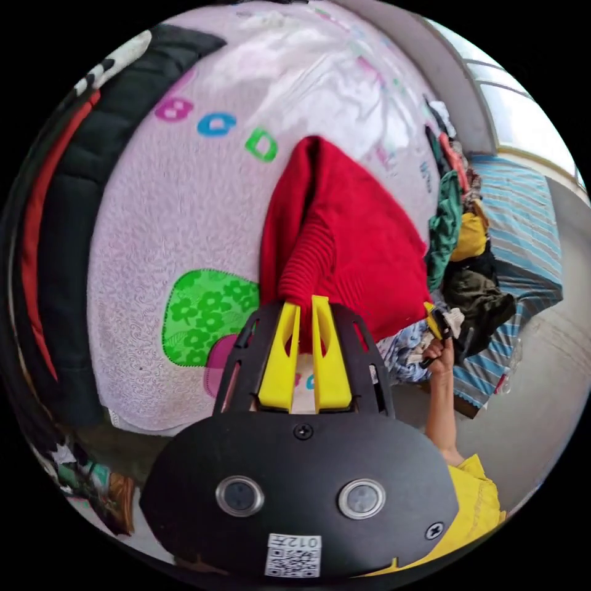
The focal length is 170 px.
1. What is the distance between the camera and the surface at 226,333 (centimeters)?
It's roughly 18.2 centimeters from the lens.
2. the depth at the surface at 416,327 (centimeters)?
The surface at 416,327 sits about 73.8 centimeters away.
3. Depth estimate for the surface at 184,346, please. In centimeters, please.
The surface at 184,346 sits about 15.1 centimeters away.
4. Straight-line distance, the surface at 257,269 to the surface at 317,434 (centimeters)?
I'd say 16.8 centimeters.
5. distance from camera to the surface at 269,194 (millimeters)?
The depth is 166 millimeters.
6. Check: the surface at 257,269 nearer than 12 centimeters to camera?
nope
